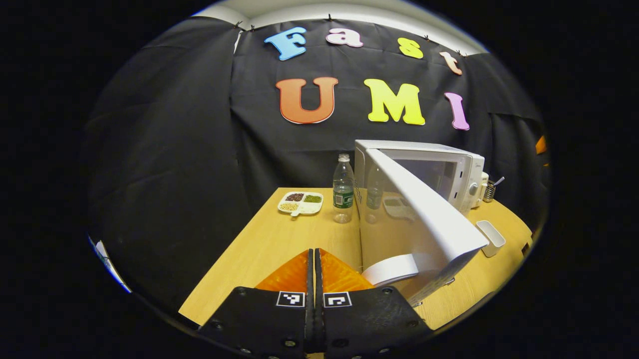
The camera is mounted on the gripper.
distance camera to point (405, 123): 75.5 centimeters
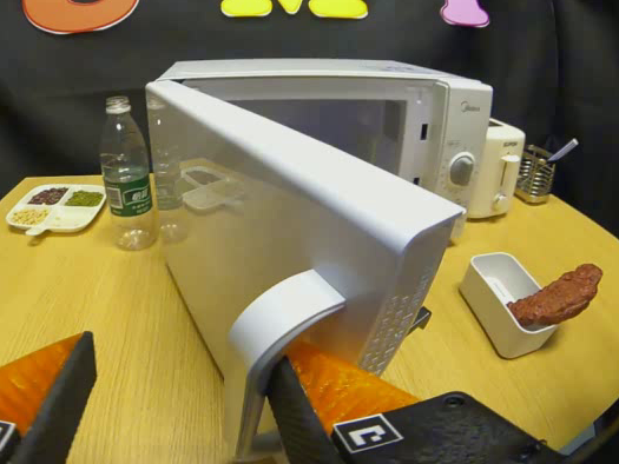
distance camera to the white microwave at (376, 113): 52.8 centimeters
